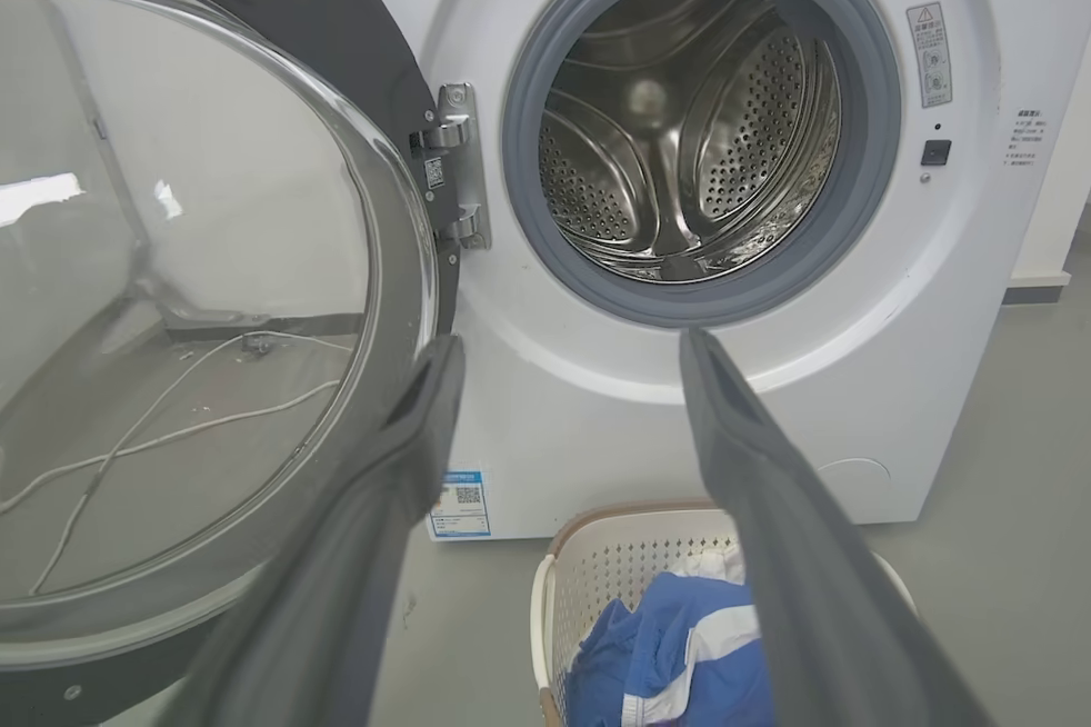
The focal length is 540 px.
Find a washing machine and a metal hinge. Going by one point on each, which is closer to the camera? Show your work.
Washing machine: pixel (394, 78), depth ≈ 35.8 cm
Metal hinge: pixel (453, 139), depth ≈ 42.5 cm
Compare the depths: 35.8 < 42.5
Answer: washing machine
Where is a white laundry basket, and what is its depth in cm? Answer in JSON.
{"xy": [617, 545], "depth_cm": 56.1}
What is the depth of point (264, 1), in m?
0.276
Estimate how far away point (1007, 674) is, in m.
0.528
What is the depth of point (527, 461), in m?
0.598
